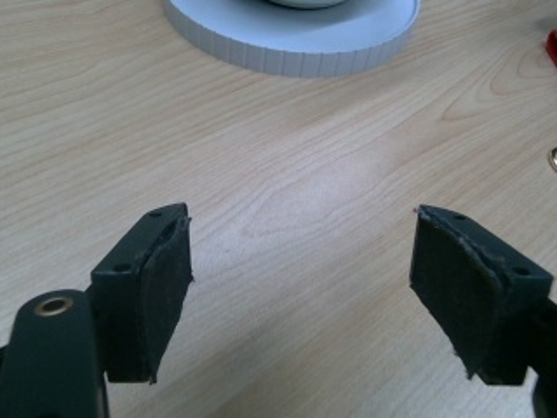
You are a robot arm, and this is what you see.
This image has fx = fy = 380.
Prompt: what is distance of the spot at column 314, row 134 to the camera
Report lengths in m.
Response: Close to 0.189 m.

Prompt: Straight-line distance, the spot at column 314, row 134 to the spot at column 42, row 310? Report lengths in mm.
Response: That's roughly 148 mm.

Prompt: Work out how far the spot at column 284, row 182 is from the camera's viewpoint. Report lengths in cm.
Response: Around 17.0 cm.

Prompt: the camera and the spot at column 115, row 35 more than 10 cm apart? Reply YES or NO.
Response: YES

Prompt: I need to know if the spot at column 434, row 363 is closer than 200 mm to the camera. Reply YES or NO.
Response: YES

